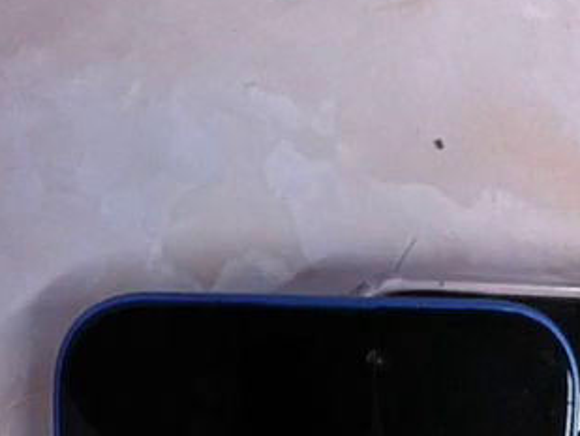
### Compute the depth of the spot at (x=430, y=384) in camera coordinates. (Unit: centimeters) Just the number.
8.4

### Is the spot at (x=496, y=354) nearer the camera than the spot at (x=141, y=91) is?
yes

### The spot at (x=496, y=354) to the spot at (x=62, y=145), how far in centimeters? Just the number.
7.7

